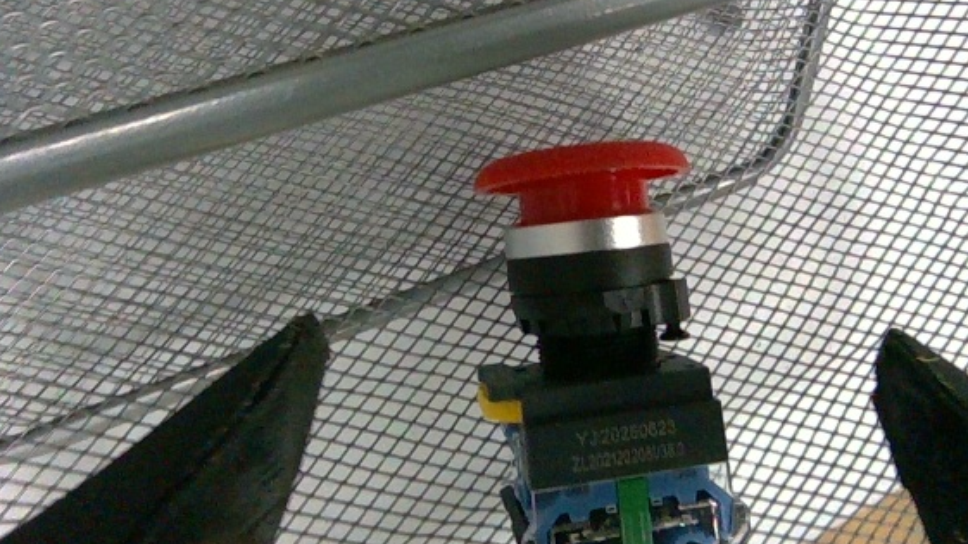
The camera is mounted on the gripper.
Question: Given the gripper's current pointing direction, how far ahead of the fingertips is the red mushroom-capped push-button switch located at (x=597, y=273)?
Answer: 0.013 meters

